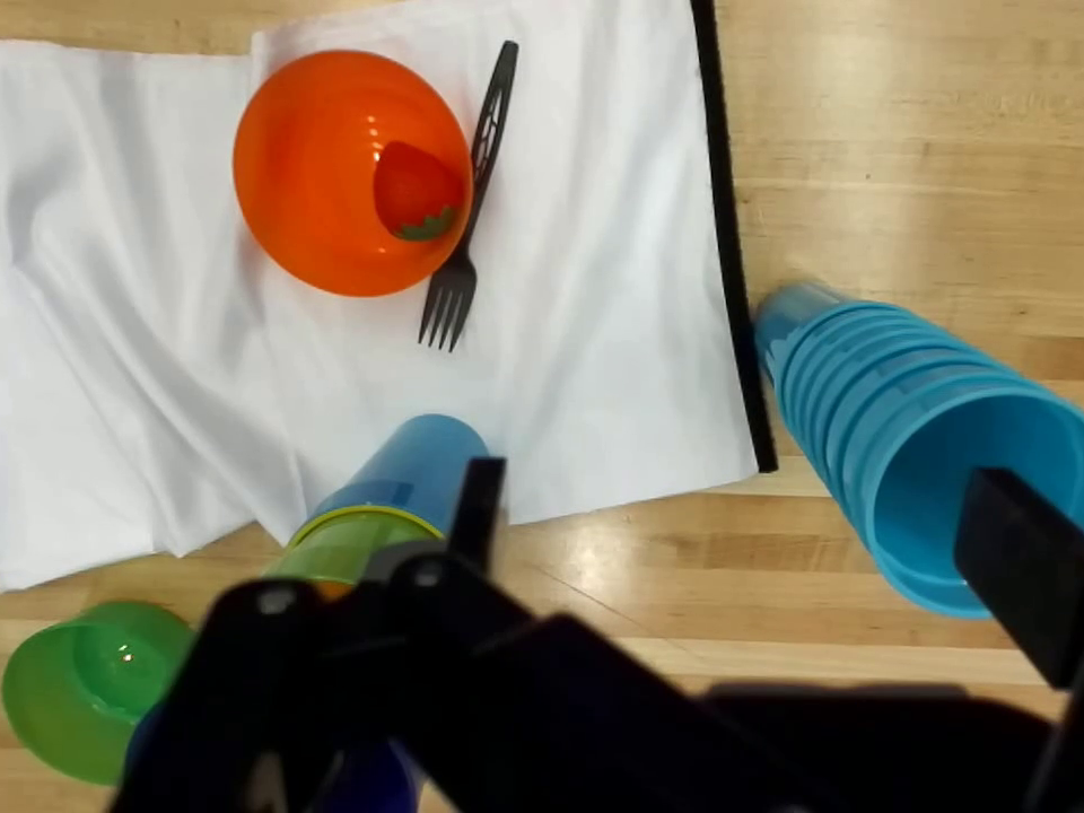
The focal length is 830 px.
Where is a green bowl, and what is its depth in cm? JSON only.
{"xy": [92, 670], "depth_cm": 55.4}
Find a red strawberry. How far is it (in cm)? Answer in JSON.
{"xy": [418, 184], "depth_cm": 41.5}
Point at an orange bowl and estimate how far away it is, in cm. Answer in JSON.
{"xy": [342, 103], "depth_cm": 42.4}
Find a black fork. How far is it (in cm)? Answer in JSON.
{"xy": [453, 283], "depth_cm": 46.5}
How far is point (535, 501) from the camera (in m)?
0.51
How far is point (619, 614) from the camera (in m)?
0.54
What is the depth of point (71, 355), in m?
0.47
